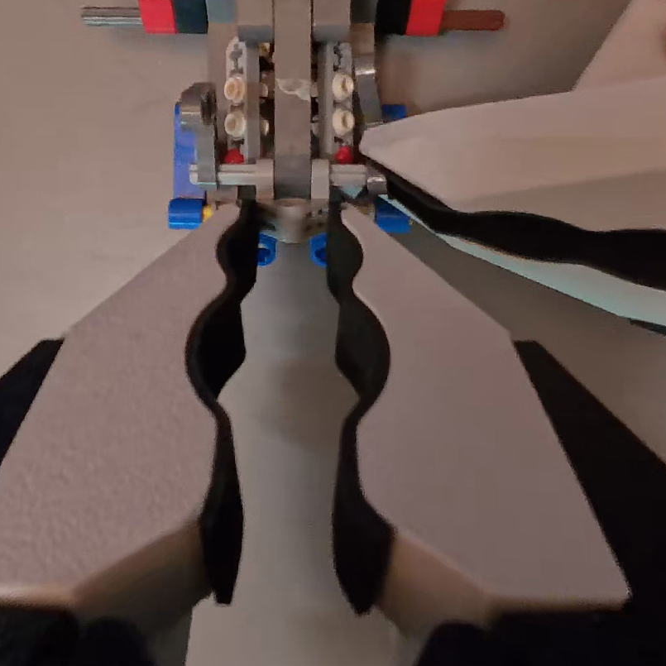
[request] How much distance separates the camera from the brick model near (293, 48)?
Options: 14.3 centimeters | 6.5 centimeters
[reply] 14.3 centimeters
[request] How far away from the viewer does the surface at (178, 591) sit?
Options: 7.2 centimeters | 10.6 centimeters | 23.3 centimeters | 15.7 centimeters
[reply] 7.2 centimeters
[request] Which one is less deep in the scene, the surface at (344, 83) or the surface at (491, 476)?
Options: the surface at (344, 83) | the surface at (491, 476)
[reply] the surface at (491, 476)
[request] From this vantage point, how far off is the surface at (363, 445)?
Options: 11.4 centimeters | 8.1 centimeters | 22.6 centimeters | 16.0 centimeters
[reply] 8.1 centimeters
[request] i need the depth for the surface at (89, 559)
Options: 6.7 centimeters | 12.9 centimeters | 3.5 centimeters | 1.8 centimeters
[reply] 6.7 centimeters
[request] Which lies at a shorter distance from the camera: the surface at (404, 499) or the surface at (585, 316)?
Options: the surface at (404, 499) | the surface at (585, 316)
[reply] the surface at (404, 499)
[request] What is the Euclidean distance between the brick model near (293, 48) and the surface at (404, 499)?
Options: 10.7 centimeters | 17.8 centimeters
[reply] 10.7 centimeters
